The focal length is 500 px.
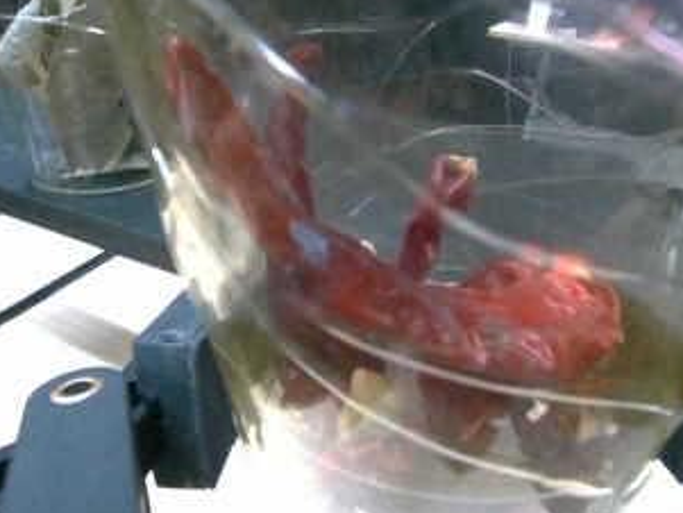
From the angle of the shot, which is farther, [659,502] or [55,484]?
[659,502]

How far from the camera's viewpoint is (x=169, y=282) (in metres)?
0.527

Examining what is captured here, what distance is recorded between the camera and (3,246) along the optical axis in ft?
1.890

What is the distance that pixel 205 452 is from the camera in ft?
0.245

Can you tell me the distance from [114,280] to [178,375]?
504 millimetres

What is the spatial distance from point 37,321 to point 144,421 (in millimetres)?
480

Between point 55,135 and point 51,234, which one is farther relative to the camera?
point 51,234

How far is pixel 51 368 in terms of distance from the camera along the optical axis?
0.429 metres

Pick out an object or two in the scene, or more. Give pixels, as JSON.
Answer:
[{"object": "chilli jar", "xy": [450, 273]}]

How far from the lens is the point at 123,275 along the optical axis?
53.6 cm

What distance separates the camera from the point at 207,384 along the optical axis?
0.076m

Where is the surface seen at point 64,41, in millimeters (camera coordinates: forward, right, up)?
(195, -104, 82)

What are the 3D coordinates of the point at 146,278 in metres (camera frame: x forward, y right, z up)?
(0.534, -0.202, -0.022)

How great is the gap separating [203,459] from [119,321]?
44.5cm

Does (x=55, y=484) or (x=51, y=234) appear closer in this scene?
(x=55, y=484)

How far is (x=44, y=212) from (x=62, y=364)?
262 mm

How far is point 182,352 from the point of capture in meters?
0.071

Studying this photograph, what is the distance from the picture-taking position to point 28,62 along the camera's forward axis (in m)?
0.197
